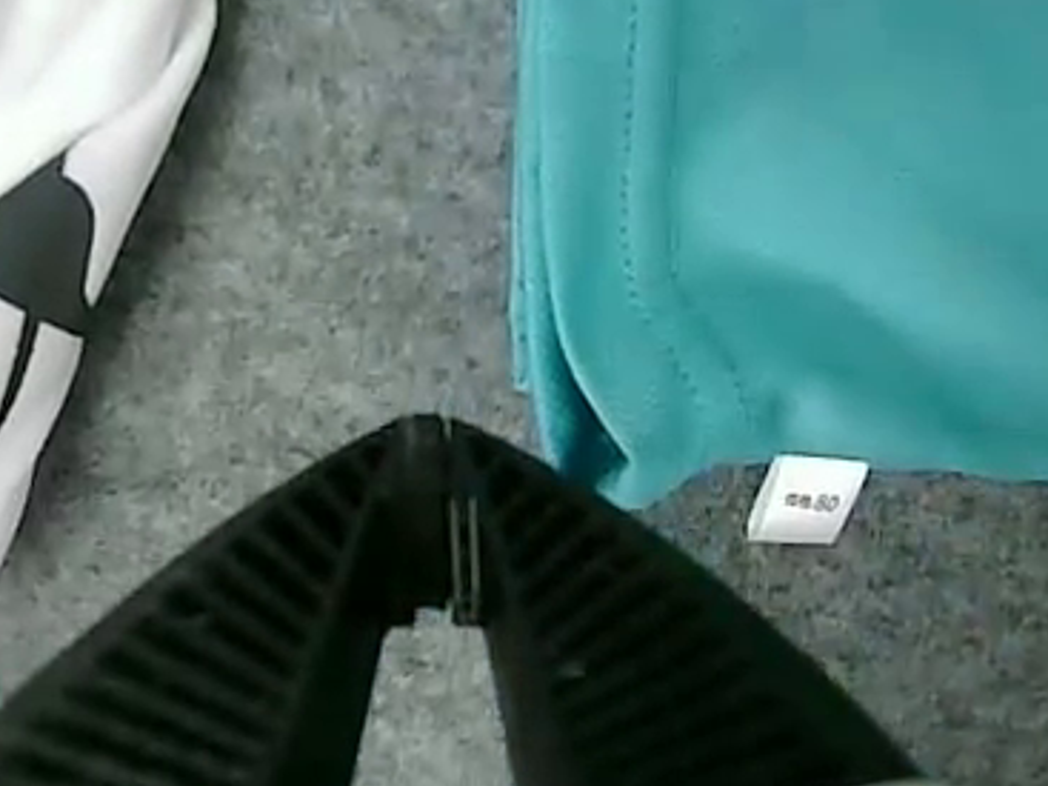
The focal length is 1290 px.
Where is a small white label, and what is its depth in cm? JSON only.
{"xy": [809, 501], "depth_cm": 19.6}
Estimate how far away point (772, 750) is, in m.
0.09
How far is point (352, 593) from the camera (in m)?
0.11
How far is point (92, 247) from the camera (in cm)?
16.4
